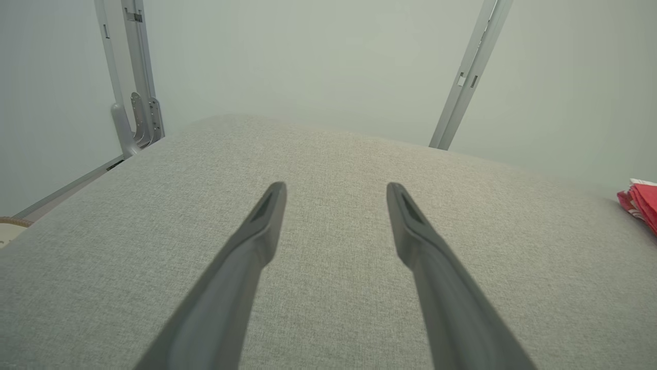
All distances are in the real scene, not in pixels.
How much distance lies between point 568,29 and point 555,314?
737mm

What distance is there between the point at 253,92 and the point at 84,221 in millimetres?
597

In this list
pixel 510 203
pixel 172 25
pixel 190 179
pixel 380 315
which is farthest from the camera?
pixel 172 25

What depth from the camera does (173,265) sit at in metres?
0.20

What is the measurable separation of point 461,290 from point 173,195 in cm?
27.9

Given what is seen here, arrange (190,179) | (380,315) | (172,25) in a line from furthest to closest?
(172,25) → (190,179) → (380,315)

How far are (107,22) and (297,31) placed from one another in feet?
1.52

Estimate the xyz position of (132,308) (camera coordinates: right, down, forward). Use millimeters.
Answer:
(-139, 92, 172)

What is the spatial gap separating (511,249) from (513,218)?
0.07 meters

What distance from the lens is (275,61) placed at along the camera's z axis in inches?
27.12

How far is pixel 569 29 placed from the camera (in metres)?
0.59

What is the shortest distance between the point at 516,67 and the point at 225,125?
742 mm

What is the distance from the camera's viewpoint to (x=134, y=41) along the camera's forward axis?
26.46 inches

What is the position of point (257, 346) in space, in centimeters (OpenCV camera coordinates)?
(-4.9, 11.5, 16.9)

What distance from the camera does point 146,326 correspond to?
0.17m

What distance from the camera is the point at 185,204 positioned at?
25.4 centimetres

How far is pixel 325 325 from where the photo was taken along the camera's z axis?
0.18m

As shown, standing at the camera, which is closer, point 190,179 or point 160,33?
point 190,179

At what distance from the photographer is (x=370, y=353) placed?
0.577ft

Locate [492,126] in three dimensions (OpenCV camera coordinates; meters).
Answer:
(0.490, -0.154, 0.743)

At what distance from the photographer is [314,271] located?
21.6cm

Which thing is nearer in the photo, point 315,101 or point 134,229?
point 134,229

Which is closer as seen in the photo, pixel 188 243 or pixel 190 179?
pixel 188 243
